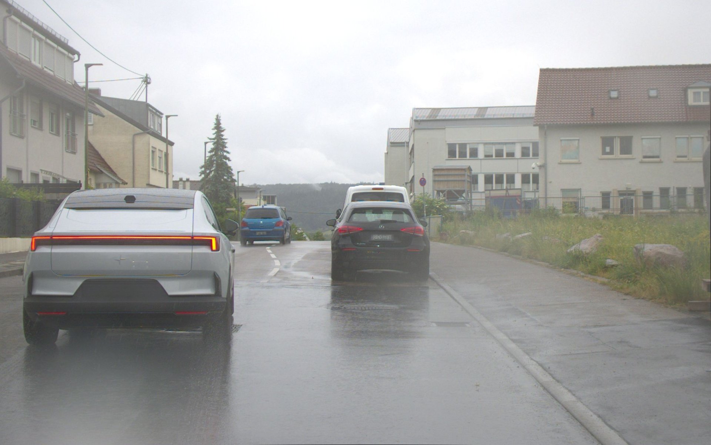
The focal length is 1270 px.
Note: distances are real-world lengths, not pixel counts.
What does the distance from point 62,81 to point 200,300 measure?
4315cm

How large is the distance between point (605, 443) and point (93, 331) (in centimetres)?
523

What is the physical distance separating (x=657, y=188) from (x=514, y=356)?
67207 mm

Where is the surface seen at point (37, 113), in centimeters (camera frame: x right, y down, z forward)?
(-1247, -409, 5008)

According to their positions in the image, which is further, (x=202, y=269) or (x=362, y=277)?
(x=362, y=277)

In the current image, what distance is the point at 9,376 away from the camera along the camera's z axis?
1079 cm

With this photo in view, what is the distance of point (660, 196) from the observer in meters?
77.2

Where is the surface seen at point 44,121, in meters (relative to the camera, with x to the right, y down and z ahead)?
(-12.81, -3.98, 52.64)

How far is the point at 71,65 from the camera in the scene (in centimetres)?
5659

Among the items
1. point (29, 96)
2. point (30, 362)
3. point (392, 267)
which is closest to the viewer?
point (30, 362)

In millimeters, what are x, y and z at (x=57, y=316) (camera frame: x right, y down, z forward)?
(-2627, 867, 11264)

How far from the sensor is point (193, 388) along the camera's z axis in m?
11.3

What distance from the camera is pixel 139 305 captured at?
11219 millimetres

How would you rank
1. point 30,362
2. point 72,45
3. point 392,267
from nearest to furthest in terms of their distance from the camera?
1. point 30,362
2. point 392,267
3. point 72,45

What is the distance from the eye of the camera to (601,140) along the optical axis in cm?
7797

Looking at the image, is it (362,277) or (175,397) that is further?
(362,277)

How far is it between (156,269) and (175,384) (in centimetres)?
102

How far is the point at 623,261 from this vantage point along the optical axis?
21.9 metres

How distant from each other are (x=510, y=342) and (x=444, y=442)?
5391 mm

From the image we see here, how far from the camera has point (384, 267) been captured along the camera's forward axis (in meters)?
22.6

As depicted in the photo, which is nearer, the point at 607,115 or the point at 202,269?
the point at 202,269

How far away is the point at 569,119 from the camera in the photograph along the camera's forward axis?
7808 centimetres

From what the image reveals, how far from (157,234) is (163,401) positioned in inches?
57.9
